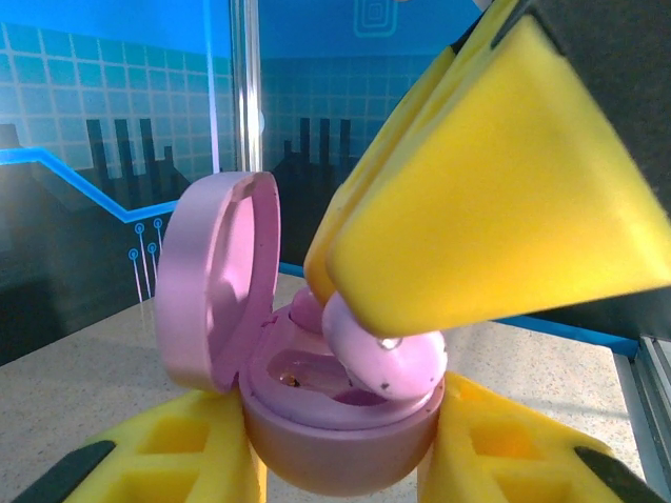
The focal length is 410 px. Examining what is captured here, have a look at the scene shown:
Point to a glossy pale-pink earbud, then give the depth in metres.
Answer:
[383, 362], 0.063 metres

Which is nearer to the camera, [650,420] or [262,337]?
[262,337]

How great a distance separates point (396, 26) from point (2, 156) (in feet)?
1.929

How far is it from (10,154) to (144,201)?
0.201 m

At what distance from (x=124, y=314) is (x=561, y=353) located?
0.663 m

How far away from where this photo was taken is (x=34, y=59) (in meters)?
0.496

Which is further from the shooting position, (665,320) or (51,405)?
(665,320)

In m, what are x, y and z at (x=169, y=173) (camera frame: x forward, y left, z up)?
(0.704, 0.287, 0.135)

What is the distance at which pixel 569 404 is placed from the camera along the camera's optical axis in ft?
1.553

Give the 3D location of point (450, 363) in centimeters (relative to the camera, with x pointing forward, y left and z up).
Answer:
(54.7, -15.3, -15.0)

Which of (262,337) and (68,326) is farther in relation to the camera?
(68,326)

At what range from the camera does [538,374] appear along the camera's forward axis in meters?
0.527

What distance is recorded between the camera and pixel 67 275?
0.577m

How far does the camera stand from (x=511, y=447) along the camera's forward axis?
0.225 feet

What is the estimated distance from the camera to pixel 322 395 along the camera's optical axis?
0.070 meters

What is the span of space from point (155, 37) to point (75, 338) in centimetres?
47.1

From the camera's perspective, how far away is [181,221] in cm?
6.3

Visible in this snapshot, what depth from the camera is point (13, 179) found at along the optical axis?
19.57 inches

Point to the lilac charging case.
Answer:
(315, 440)
